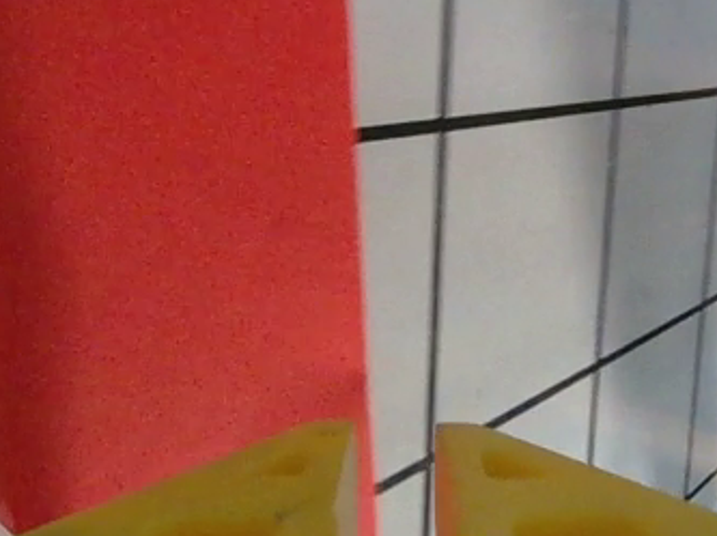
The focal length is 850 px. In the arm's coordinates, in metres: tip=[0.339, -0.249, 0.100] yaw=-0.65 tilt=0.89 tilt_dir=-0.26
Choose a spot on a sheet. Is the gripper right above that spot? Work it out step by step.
Sheet: at (125, 212)
Where the gripper would land: (44, 302)
Error right in the image ≈ 0.018 m
Error up in the image ≈ 0.013 m
Image right, in the arm's axes = (cos(yaw), sin(yaw)) = (cos(-0.65), sin(-0.65)) = (0.796, -0.605)
Image up, in the arm's axes = (-sin(yaw), cos(yaw)) = (0.605, 0.796)
Move = error right × image right + error up × image up = 0.018 × (0.796, -0.605) + 0.013 × (0.605, 0.796) = (0.022, -0.001) m
Goal = tip + move = (0.339, -0.249) + (0.022, -0.001) = (0.361, -0.250) m
Length of the move = √(0.022² + (-0.001)²) = 0.022 m
Lined up (within 0.02 m)? 0.022 ≥ 0.02, so no
